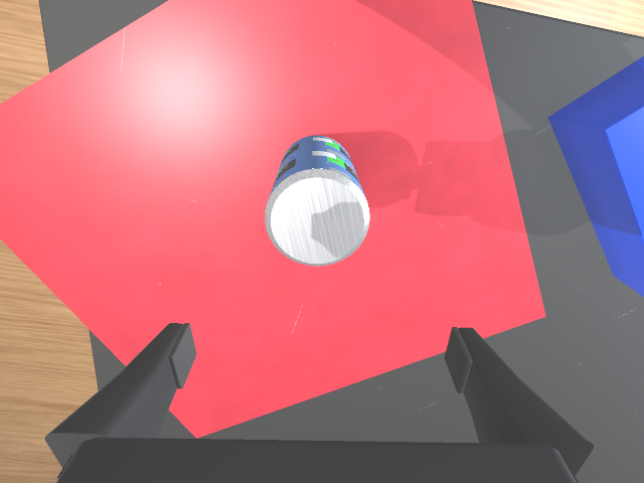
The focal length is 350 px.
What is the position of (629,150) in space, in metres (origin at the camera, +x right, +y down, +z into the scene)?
(0.223, -0.066, 0.257)

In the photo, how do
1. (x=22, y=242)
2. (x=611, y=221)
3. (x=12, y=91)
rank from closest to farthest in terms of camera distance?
1. (x=611, y=221)
2. (x=22, y=242)
3. (x=12, y=91)

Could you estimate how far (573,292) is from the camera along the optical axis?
1.298 feet

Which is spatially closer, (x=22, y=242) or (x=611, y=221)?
(x=611, y=221)

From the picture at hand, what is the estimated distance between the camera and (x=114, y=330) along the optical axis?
406 mm

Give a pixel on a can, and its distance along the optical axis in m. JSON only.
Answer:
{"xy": [317, 203], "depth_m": 0.213}

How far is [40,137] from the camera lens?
0.311 meters

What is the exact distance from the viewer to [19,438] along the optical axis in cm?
138.9

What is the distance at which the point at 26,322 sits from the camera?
3.745 ft

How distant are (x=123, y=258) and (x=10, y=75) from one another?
80.5 centimetres

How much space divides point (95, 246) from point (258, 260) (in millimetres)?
164

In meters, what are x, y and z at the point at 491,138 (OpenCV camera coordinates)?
(0.152, -0.093, 0.318)

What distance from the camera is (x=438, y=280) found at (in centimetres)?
38.4

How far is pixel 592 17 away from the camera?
2.612 feet

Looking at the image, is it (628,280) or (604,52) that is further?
(628,280)

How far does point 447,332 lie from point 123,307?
14.57 inches

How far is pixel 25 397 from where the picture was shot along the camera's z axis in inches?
50.85

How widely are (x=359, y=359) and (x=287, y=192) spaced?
291mm
